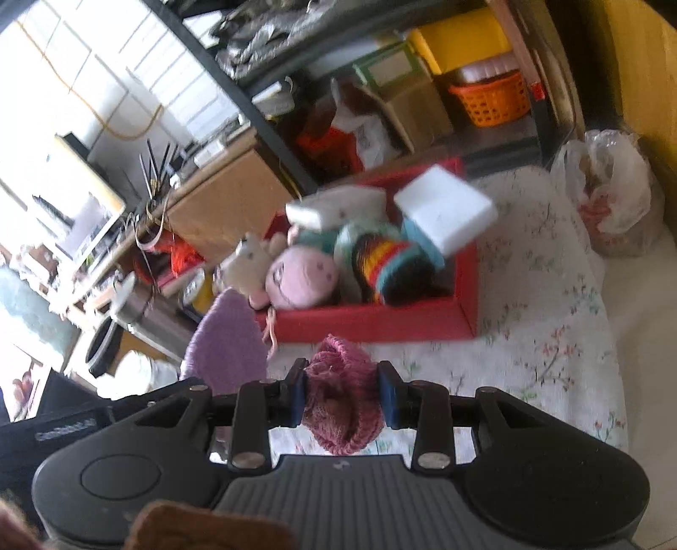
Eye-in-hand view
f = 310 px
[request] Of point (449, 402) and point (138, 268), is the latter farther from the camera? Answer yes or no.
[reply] yes
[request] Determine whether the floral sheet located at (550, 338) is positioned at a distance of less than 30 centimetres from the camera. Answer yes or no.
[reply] yes
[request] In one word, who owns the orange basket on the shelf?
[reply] Unknown
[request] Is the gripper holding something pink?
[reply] Yes, a pink knitted item.
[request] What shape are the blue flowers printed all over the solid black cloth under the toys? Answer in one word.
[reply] Neither; the cloth is white with a small floral print, not solid black.
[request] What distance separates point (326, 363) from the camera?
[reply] around 13.1 centimetres
